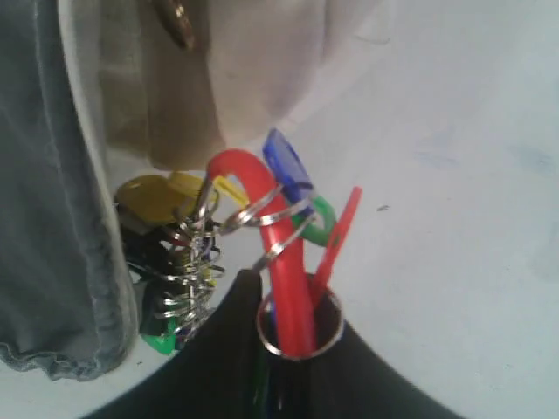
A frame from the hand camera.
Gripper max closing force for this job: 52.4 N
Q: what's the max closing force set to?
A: The max closing force is set to 52.4 N.
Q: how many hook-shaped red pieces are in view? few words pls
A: just one
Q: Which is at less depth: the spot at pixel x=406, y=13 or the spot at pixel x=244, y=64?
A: spot at pixel x=244, y=64
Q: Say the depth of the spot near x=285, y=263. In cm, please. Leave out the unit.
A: 9.2
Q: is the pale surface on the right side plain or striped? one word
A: plain
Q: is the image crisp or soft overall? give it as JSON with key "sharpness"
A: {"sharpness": "soft"}
